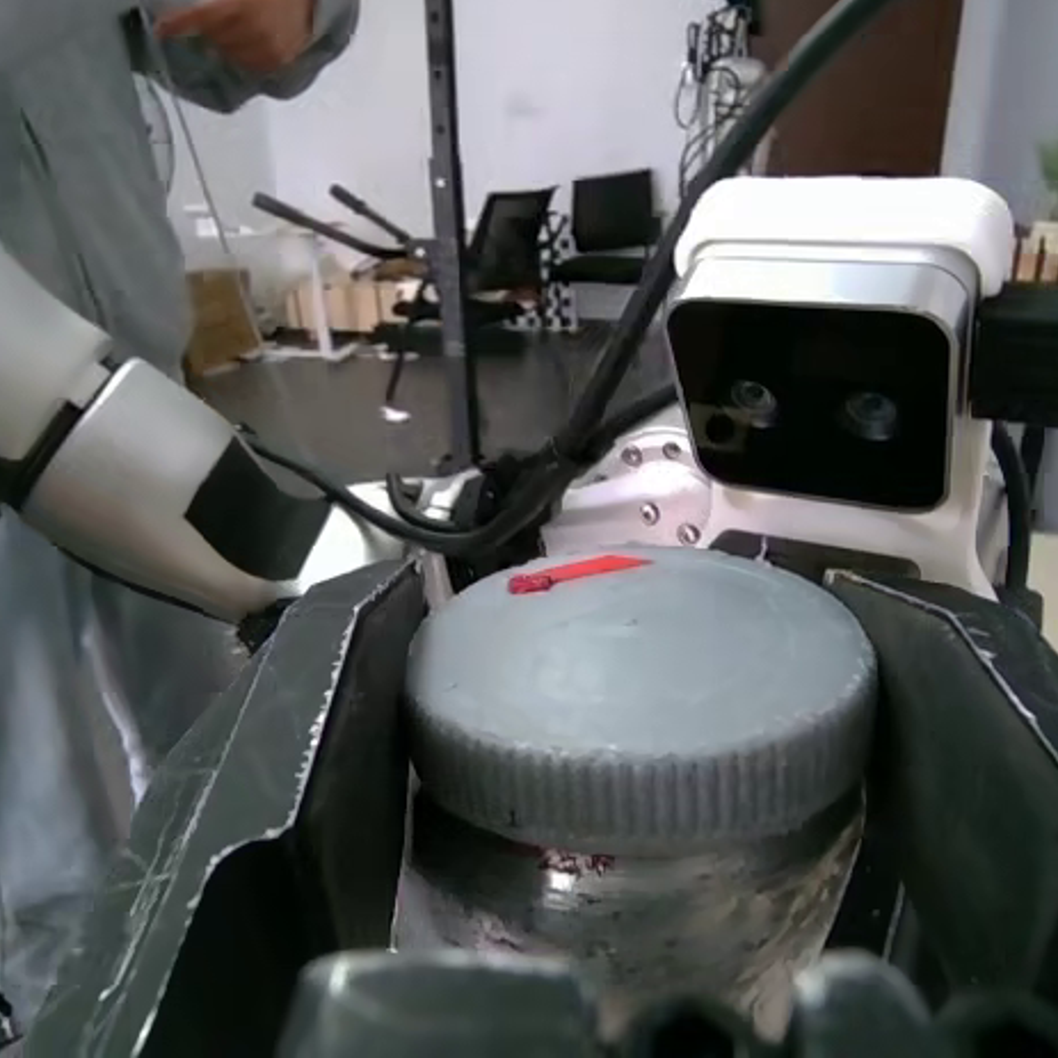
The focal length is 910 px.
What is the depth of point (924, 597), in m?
0.086
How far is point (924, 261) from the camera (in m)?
0.119
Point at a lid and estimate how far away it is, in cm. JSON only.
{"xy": [677, 698], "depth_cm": 7.9}
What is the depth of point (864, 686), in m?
0.080
